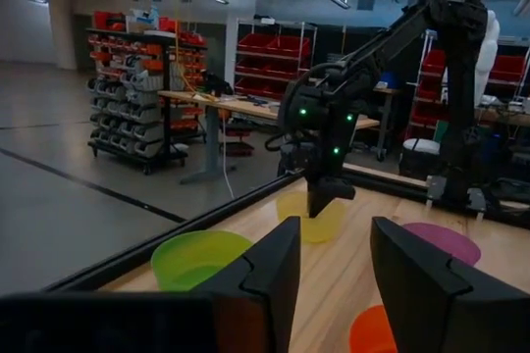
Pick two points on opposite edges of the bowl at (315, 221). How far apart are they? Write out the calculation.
Physical size ≈ 11.7 cm
Edges: (276, 209), (340, 227)
Size in the image = √((340 - 276)² + (227 - 209)²) = 66 px
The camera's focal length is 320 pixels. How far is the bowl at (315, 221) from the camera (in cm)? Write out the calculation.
Distance = focal length × physical size / size in the image = 320 × 11.7 / 66 = 56.7 cm
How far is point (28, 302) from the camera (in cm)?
3.5
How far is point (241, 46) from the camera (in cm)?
492.2
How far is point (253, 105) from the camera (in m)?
2.72
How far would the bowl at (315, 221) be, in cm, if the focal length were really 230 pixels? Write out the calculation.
Distance = focal length × physical size / size in the image = 230 × 11.7 / 66 = 40.8 cm
